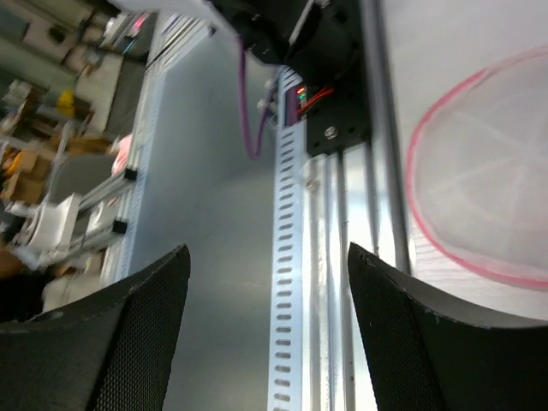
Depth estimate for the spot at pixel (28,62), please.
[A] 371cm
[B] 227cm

A

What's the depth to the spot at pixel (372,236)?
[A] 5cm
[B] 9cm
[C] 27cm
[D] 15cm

C

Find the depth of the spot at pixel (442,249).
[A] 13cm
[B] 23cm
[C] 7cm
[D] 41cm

B

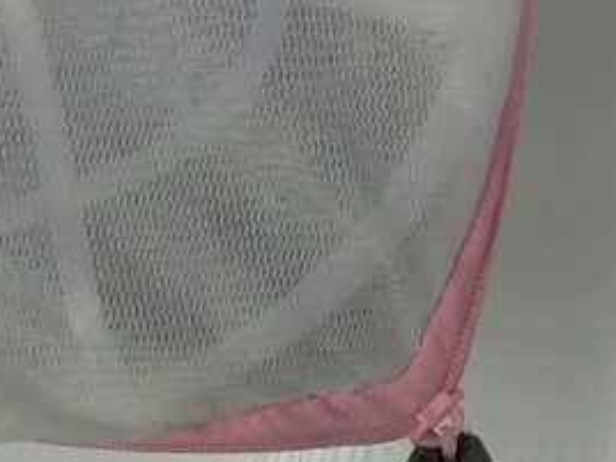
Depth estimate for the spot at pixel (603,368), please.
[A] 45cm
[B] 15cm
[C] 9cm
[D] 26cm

D

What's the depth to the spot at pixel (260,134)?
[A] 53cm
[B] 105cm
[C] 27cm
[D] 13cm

D

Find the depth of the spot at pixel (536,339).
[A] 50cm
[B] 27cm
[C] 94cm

B

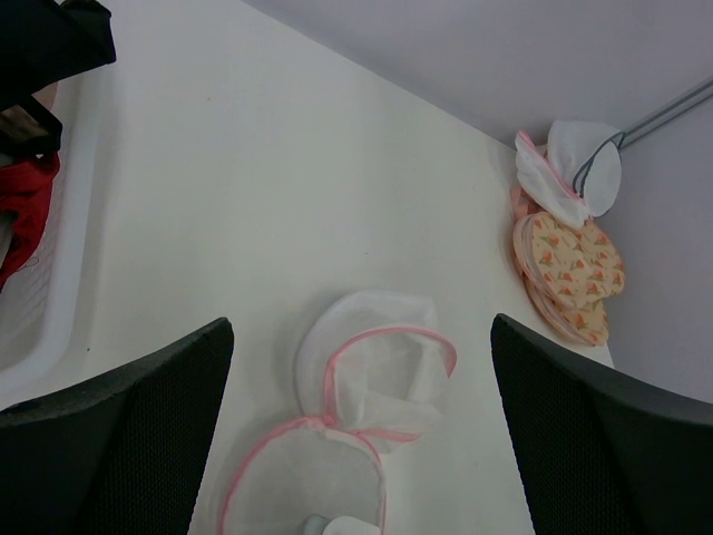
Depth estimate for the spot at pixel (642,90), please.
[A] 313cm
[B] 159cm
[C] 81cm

C

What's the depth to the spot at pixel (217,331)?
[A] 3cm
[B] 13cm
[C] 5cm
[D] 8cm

B

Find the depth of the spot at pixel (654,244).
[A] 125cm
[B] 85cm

B

